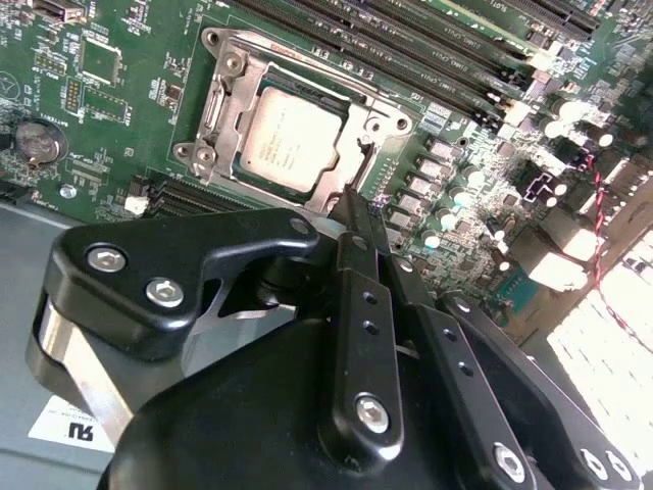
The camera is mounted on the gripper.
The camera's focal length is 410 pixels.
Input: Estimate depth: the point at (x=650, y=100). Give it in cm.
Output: The point at (x=650, y=100) sits about 18.8 cm away.
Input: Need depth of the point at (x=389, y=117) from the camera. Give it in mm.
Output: 190 mm.
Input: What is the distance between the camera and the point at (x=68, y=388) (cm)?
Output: The camera is 7.9 cm from the point at (x=68, y=388).
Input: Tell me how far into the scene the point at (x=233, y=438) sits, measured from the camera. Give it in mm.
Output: Looks like 58 mm.
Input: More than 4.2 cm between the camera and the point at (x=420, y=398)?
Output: Yes.
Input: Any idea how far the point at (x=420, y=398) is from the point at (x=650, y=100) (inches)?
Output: Close to 7.8 in.
